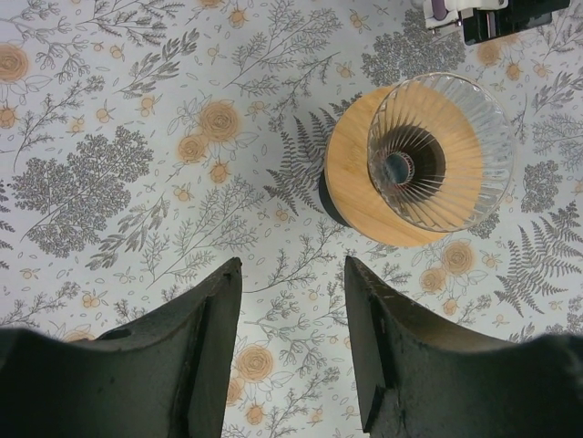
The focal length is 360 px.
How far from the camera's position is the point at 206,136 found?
386 mm

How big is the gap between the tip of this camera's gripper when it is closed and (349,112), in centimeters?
15.1

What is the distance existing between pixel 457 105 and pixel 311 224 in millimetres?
193

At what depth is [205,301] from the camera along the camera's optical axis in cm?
9.7

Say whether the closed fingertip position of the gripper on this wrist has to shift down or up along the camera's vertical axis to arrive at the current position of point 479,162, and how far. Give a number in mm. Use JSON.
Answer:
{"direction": "up", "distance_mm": 63}

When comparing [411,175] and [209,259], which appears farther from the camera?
[209,259]

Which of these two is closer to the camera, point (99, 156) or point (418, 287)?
point (99, 156)

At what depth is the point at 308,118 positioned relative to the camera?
0.40m

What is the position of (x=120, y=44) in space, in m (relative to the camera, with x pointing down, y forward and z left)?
(-0.187, 0.376, 0.188)

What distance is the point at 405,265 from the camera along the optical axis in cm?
41.1

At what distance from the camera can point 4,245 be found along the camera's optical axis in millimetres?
358

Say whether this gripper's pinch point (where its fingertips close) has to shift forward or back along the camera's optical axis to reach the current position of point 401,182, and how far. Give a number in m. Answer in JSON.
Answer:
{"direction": "forward", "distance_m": 0.131}

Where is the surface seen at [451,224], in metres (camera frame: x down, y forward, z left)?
(0.004, 0.263, -0.114)

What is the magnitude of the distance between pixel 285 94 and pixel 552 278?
391 millimetres

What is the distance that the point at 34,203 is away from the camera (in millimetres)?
362

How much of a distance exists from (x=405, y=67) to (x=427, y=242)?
0.25 meters

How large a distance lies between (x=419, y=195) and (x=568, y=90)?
1.119ft

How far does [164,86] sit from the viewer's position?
0.38 meters

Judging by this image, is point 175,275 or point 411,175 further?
point 175,275

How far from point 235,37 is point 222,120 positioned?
0.309 ft

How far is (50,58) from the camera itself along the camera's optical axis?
36.7 centimetres

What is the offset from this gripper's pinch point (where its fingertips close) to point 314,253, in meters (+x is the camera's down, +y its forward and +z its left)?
(0.017, 0.249, -0.022)

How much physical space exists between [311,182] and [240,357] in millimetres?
206

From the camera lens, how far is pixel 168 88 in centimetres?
38.2

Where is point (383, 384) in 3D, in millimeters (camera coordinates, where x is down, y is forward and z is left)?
(39, 83, -20)
